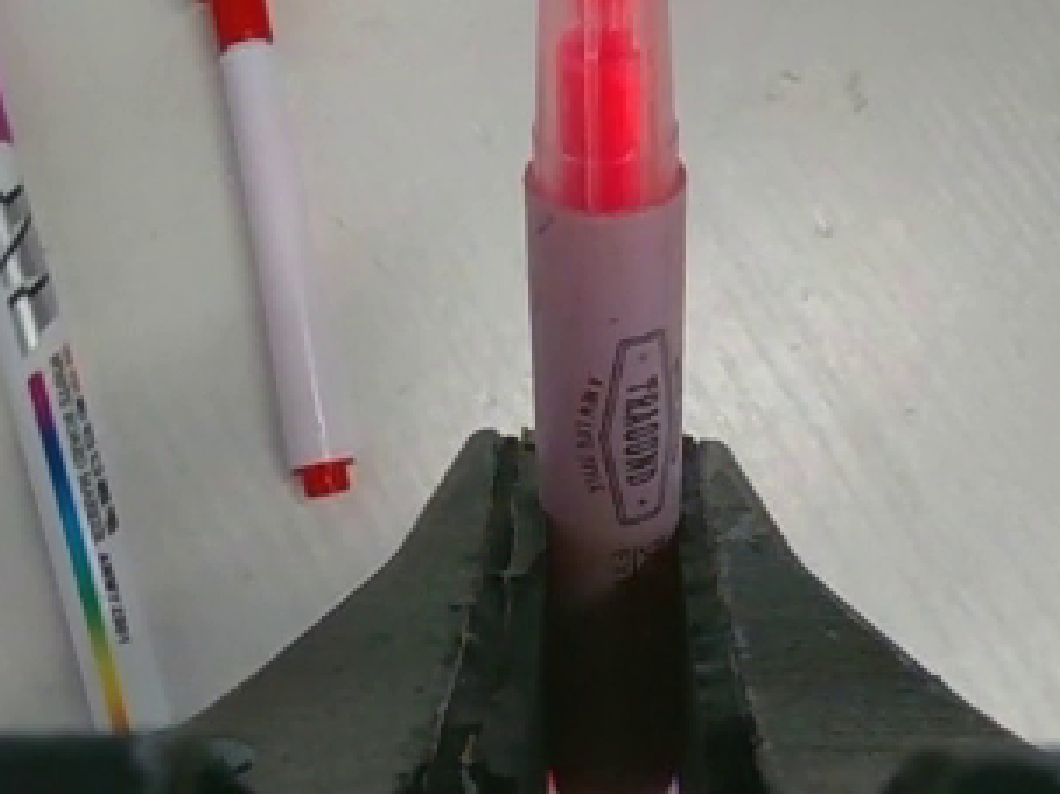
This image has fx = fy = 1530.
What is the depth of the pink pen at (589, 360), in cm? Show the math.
Real size ≈ 1.0 cm
Endpoints: (533, 360), (680, 360)
Size in pixels = 680 − 533 = 147 px
Depth = focal length × real size / size in pixels = 1530 × 1.0 / 147 = 10.4 cm
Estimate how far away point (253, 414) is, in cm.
23.7
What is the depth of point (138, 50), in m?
0.242
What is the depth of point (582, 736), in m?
0.119
